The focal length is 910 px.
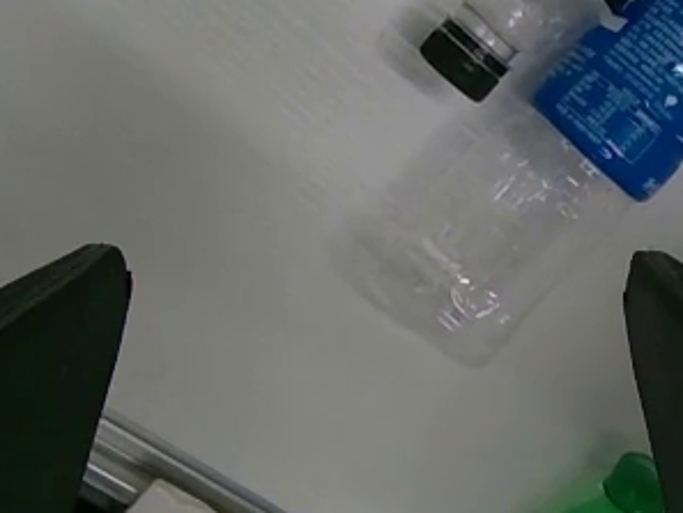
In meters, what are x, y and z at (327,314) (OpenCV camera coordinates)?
(-0.006, 0.025, 0.417)

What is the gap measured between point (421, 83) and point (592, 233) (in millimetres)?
107

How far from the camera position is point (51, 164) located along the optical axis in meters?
0.38

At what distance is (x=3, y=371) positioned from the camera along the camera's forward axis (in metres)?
0.11

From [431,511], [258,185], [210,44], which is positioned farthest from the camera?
[431,511]

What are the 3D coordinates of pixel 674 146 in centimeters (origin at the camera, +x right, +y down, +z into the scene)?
(12.5, -4.1, 32.8)

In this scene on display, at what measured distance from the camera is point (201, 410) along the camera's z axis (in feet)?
1.42

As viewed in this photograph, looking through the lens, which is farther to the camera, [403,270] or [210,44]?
[403,270]

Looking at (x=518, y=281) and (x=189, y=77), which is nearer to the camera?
(x=189, y=77)

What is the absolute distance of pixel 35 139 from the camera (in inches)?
14.82

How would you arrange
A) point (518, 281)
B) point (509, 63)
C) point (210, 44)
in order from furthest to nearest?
1. point (518, 281)
2. point (210, 44)
3. point (509, 63)

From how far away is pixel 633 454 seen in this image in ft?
1.44

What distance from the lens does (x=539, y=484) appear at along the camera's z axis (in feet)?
1.52

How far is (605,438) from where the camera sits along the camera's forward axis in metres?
0.45

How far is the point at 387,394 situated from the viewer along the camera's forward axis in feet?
1.43

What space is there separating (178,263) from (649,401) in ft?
0.96

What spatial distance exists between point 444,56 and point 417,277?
0.383ft

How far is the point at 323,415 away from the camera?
439mm

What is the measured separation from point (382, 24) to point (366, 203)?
79mm

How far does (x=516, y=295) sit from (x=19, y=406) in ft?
1.07

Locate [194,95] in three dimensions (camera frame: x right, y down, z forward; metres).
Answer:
(-0.060, -0.067, 0.372)

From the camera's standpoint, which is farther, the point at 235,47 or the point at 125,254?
the point at 125,254

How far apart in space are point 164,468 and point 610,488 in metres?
0.21
